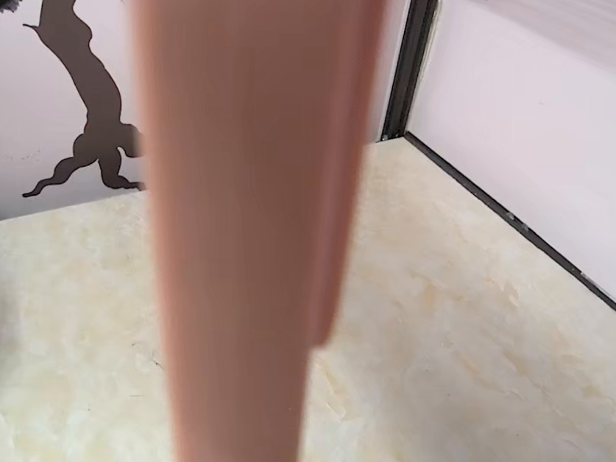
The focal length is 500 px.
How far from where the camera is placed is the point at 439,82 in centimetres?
86.7

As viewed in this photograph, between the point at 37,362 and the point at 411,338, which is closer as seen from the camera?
the point at 37,362

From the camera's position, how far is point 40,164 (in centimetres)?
68.1

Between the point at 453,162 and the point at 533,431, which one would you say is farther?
the point at 453,162

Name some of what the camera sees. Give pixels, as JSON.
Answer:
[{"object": "pink phone case", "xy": [238, 195]}]

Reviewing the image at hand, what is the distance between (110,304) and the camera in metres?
0.541

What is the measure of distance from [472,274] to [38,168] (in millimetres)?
617

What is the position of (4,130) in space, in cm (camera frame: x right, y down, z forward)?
(-42.4, -13.1, 63.3)

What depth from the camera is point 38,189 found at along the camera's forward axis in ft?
2.299

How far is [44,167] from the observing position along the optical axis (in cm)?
68.6

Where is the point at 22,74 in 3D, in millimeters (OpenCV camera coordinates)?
(-380, -195, 605)

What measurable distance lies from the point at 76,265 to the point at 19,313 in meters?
0.088

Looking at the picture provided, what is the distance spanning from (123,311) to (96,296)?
0.042m

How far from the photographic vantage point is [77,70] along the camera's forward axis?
63.7 cm

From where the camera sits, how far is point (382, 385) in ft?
1.692

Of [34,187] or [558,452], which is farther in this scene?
[34,187]

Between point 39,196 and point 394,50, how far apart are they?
632mm

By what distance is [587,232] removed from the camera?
27.55 inches
